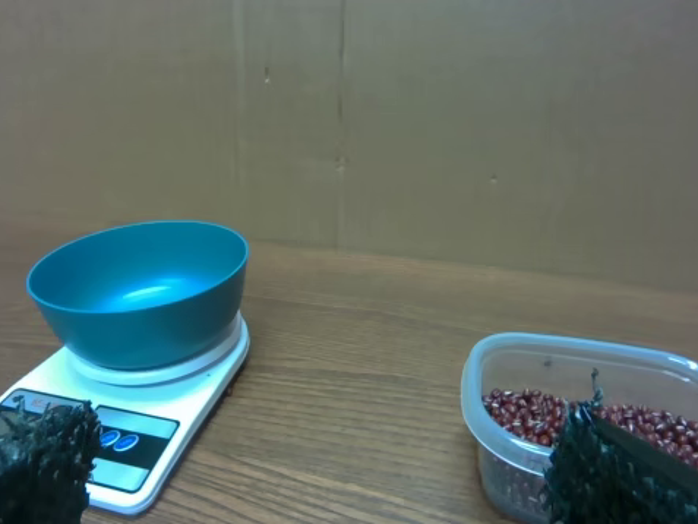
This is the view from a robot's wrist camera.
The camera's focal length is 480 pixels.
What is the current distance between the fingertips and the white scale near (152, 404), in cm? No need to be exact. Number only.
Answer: 29
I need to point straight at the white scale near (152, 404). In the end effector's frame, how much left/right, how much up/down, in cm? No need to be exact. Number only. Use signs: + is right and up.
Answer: (-13, -17)
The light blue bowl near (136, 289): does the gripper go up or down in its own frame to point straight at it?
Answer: down
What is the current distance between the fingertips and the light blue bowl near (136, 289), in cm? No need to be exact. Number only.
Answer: 40
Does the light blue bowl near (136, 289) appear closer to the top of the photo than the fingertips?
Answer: yes
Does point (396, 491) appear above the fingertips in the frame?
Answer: no
